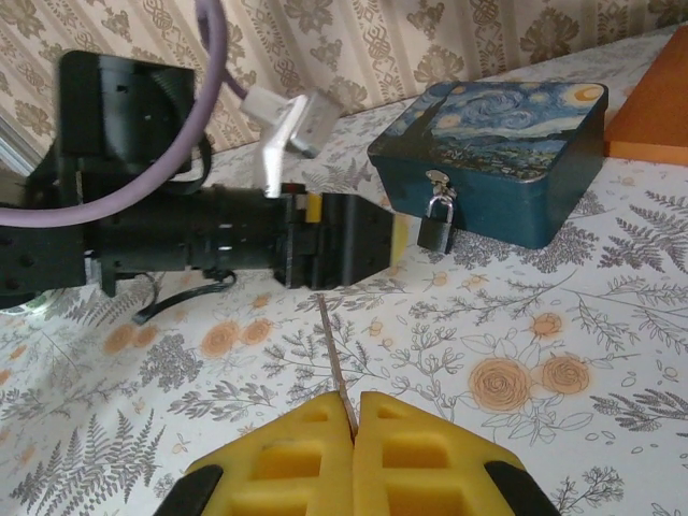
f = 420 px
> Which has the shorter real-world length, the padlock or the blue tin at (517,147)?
The padlock.
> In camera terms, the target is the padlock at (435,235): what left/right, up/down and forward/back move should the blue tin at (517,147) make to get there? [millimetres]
Left by 53 millimeters; down by 66 millimeters; forward by 48 millimeters.
